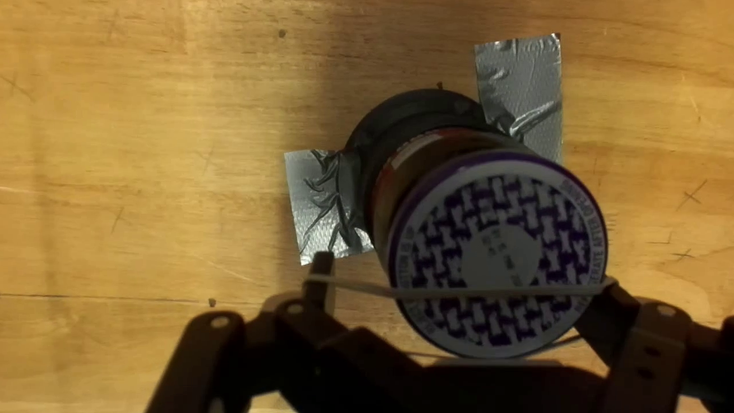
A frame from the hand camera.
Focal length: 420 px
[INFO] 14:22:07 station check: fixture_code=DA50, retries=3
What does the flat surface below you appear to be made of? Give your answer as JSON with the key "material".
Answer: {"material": "wood"}
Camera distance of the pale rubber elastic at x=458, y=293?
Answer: 12.8 centimetres.
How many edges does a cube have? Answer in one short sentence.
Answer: A cube has 12 edges.
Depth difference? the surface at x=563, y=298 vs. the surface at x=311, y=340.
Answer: 3.3 centimetres.
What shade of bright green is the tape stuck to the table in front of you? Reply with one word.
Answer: Silver
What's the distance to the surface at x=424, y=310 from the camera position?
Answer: 13.1 centimetres.
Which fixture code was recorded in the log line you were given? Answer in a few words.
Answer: The code is DA50.
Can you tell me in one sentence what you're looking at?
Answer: I'm looking down at a jar with a purple and white patterned lid, standing in a black round base taped to a wooden surface, with black gripper fingers and a stretched band in front.
